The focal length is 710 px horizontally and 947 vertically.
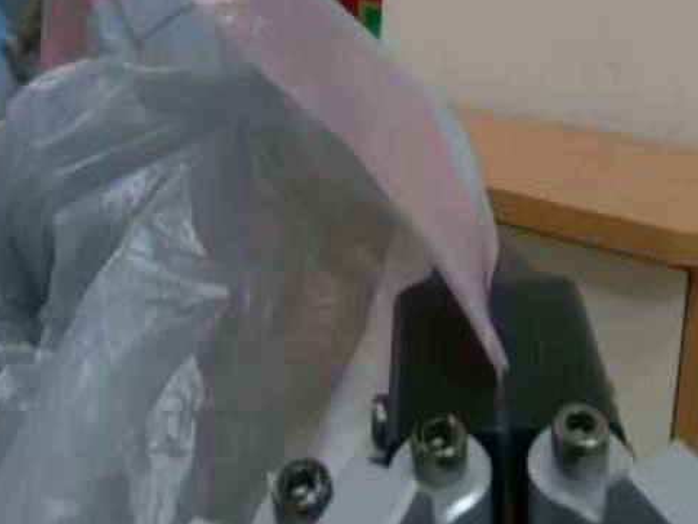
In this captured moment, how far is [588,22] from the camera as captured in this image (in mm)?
684

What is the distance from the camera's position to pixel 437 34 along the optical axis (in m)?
0.782

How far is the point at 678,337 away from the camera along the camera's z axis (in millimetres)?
337

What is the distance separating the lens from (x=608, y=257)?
13.55 inches

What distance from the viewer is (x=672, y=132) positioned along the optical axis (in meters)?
0.654

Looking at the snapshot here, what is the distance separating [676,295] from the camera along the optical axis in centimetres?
33.1

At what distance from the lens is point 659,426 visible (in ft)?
1.154

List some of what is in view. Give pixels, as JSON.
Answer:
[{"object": "band", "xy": [379, 118]}]

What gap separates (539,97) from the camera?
725 mm
